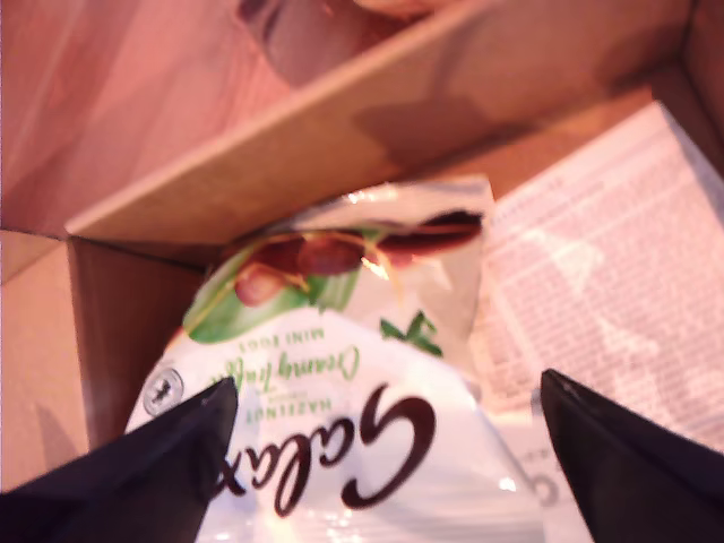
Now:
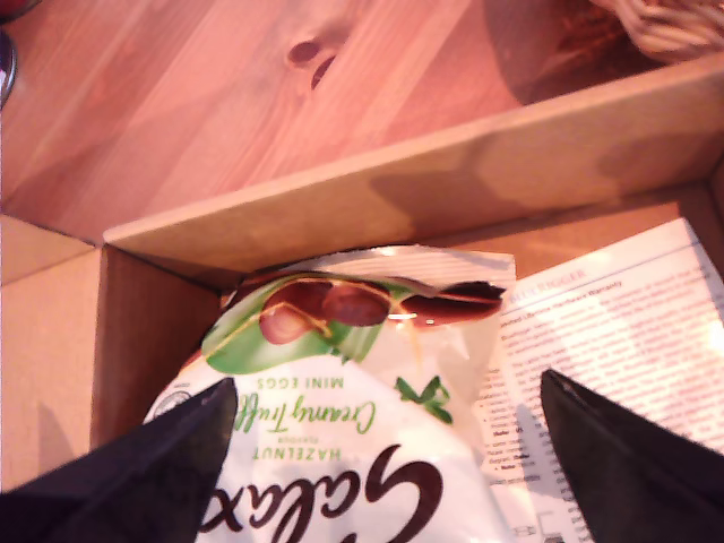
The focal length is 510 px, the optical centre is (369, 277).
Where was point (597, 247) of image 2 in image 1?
[575, 151]
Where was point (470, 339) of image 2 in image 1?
[451, 270]
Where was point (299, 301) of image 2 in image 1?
[272, 261]
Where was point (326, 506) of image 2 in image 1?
[324, 456]
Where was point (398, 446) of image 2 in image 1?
[386, 386]
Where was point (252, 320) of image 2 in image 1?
[228, 288]
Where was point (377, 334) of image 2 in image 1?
[355, 280]
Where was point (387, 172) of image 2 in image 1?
[331, 107]
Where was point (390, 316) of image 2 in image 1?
[365, 259]
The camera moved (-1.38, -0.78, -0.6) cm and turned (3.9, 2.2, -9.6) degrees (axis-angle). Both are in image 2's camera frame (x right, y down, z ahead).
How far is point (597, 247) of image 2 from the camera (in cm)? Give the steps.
Match in image 1: (575, 151)
Lens distortion: small
Without the rotation = (575, 151) rotated by (-3.9, -2.2, 9.6) degrees = (565, 222)
Disparity in x = 565 - 597 = -32 px
Pixels from centre = 565 - 369 = 196 px
Depth = (focal length · move right - pixels from centre · move ahead) / disparity = (510 · (-1.38) - 196 · (-0.6)) / (-32) = (-703.8 - (-117.6)) / (-32) = -586.2 / (-32) = 18.3 cm
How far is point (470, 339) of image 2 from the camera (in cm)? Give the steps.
Match in image 1: (451, 270)
Lens distortion: small
Without the rotation = (451, 270) rotated by (-3.9, -2.2, 9.6) degrees = (428, 317)
Disparity in x = 428 - 470 = -42 px
Pixels from centre = 428 - 369 = 59 px
Depth = (focal length · move right - pixels from centre · move ahead) / disparity = (510 · (-1.38) - 59 · (-0.6)) / (-42) = (-703.8 - (-35.4)) / (-42) = -668.4 / (-42) = 15.9 cm
